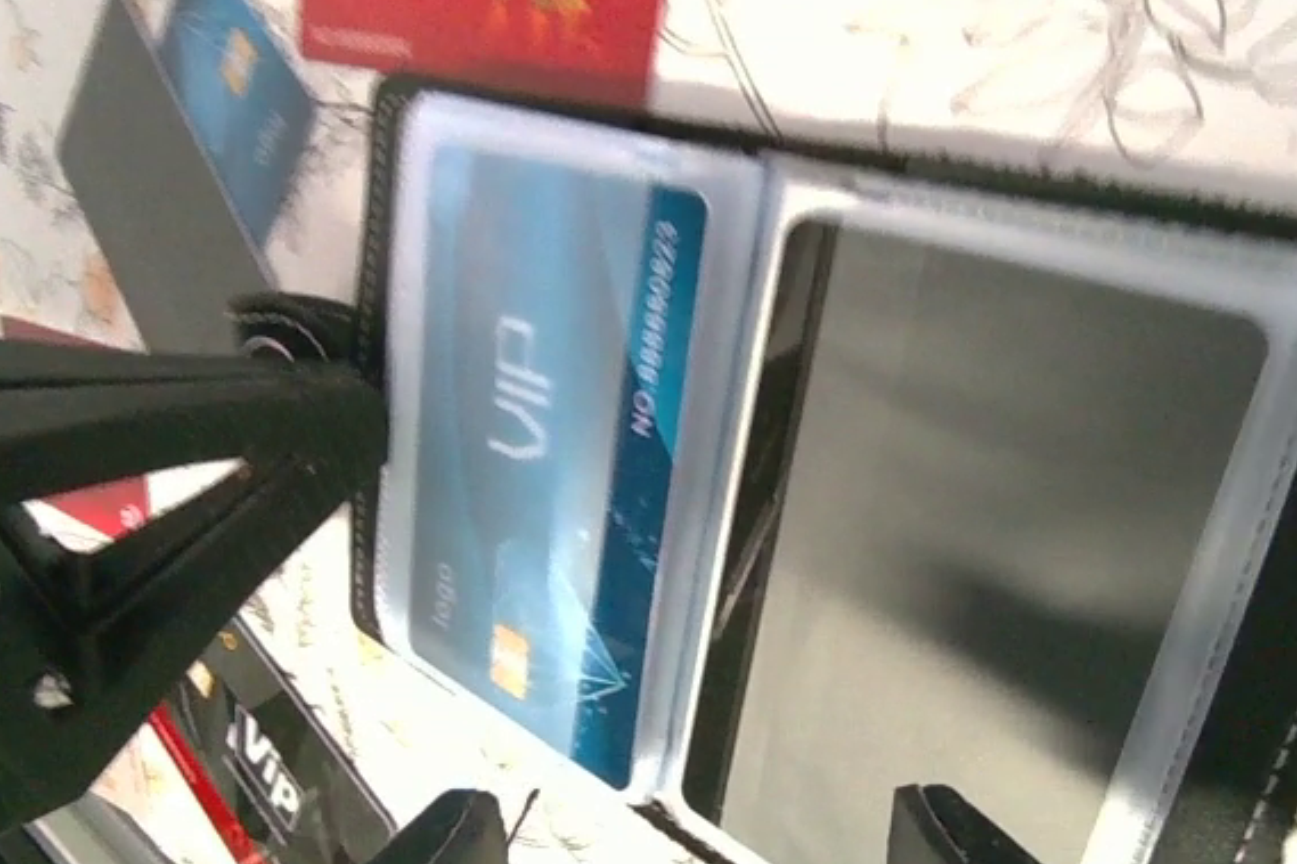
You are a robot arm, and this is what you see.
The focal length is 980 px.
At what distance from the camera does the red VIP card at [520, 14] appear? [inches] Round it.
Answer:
6 in.
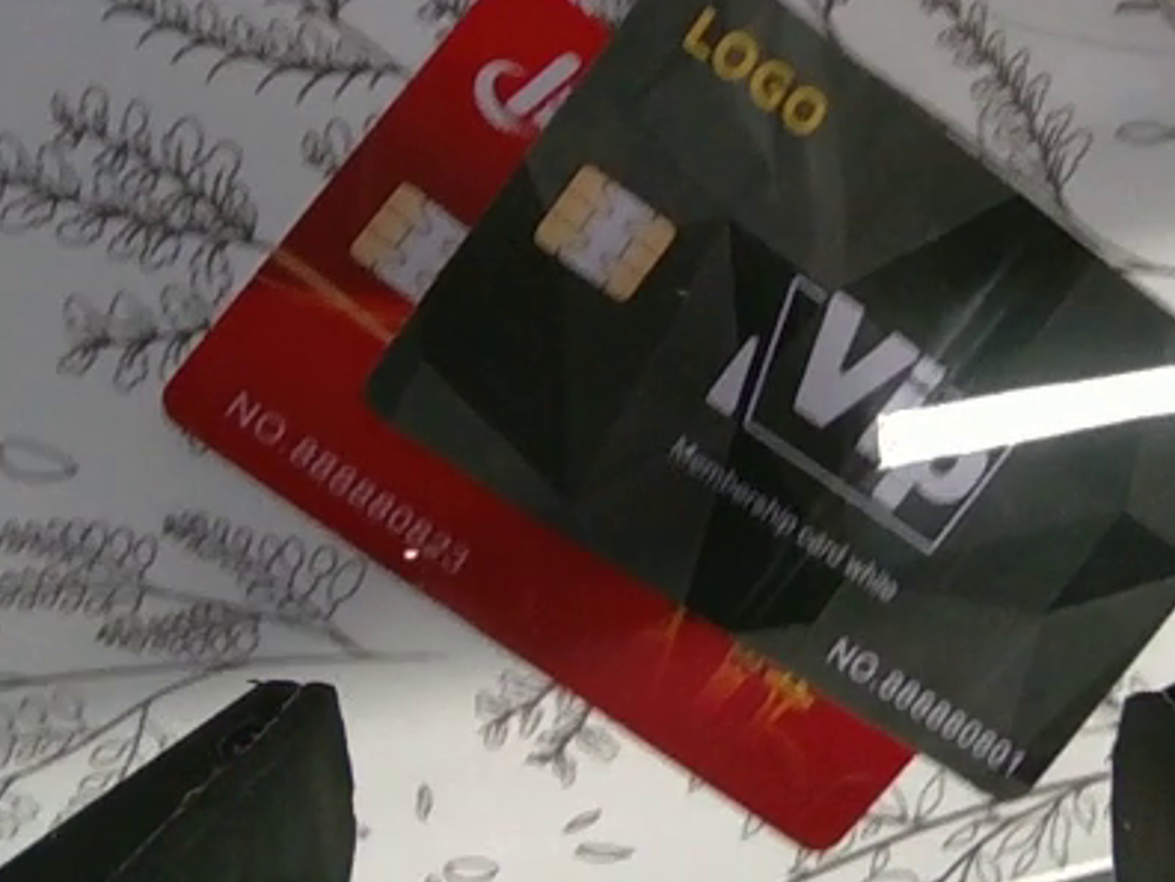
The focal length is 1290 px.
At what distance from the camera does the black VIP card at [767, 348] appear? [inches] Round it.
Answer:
5 in.
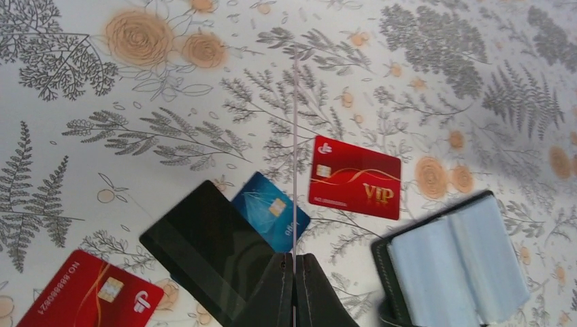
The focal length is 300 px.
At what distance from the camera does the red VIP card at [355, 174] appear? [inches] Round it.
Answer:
9 in.
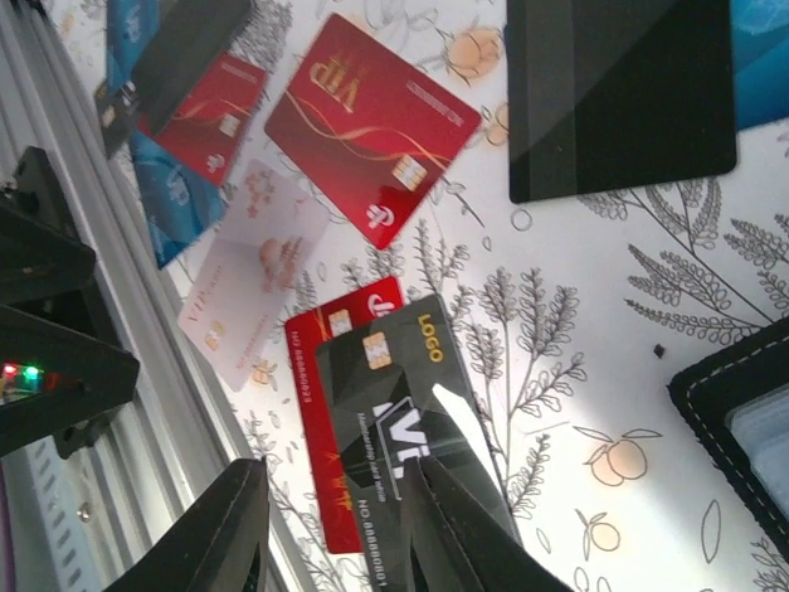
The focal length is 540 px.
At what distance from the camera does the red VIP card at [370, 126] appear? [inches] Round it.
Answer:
8 in.
